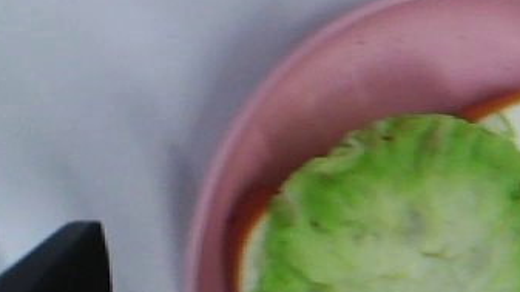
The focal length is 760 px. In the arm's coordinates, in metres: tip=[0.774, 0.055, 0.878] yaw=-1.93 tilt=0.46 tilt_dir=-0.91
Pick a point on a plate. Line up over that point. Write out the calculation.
Plate: pixel (431, 50)
Going straight down, the gripper lands at: (219, 184)
Error right in the image ≈ 0.080 m
Error up in the image ≈ 0.045 m
Image right, in the arm's axes = (cos(yaw), sin(yaw)) = (cos(-1.93), sin(-1.93)) = (-0.352, -0.936)
Image up, in the arm's axes = (-sin(yaw), cos(yaw)) = (0.936, -0.352)
Move = error right × image right + error up × image up = 0.080 × (-0.352, -0.936) + 0.045 × (0.936, -0.352) = (0.014, -0.091) m
Target = tip + move = (0.774, 0.055) + (0.014, -0.091) = (0.788, -0.036) m
Length of the move = √(0.014² + (-0.091)²) = 0.092 m
Lined up before moving (within 0.02 m)? 0.092 ≥ 0.02, so no
